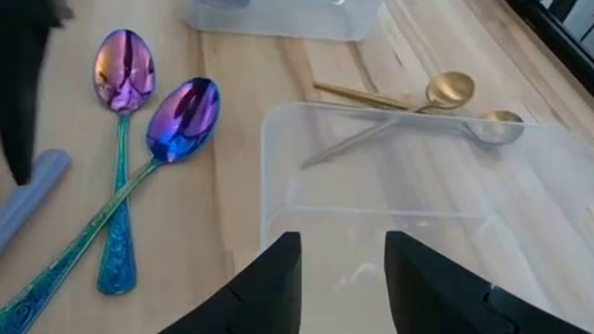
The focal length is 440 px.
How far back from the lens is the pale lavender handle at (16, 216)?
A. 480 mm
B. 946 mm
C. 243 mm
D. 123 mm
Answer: C
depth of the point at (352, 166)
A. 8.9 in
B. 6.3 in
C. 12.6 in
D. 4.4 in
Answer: C
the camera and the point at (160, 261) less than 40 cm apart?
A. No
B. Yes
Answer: B
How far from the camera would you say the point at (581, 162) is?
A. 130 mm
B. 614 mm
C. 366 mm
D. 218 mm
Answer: C
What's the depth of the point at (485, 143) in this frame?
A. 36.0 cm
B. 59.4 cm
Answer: A
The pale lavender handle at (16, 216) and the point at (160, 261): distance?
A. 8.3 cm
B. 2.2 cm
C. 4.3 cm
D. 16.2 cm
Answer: A
